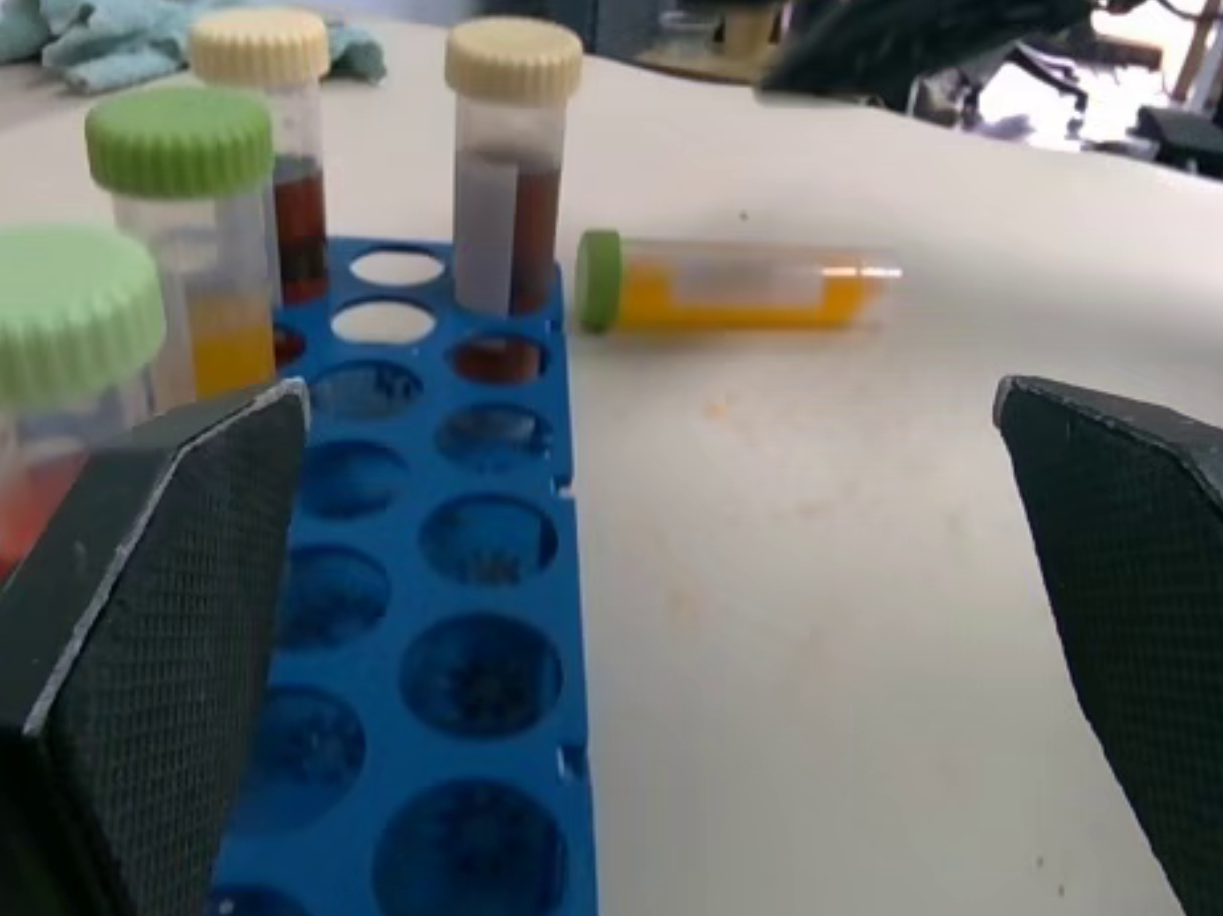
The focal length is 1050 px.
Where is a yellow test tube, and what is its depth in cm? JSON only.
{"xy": [689, 287], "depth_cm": 36.0}
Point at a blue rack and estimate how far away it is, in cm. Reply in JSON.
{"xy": [411, 816], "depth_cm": 15.5}
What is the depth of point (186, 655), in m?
0.07
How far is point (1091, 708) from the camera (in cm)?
8.3
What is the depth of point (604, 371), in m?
0.34
